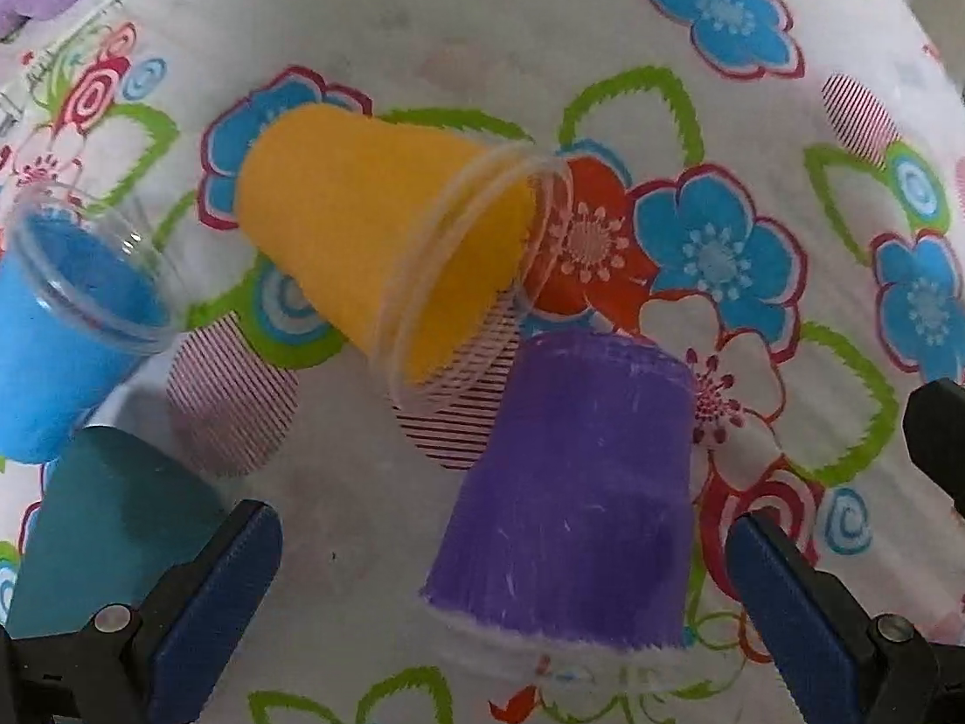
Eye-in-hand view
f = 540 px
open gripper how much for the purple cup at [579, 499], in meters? I'd estimate 0.055 meters.
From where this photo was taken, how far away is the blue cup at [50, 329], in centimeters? Estimated at 11.4 centimeters.
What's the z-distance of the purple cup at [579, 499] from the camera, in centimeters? It's about 11.0 centimeters away.
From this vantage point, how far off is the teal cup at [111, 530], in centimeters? Maybe 11.4 centimeters.
